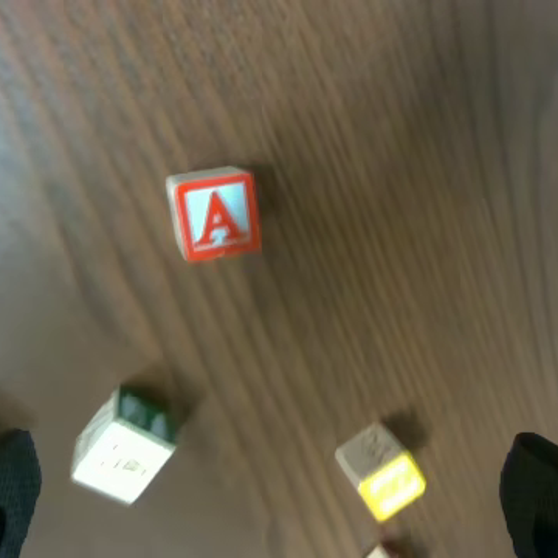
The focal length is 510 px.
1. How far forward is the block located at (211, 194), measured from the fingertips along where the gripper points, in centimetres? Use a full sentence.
The fingertips would draw even with the block located at (211, 194) after a forward move of 11.1 centimetres.
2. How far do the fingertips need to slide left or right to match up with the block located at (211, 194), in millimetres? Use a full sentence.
To line the gripper up with the block located at (211, 194), it needs to move 19 millimetres to the left.
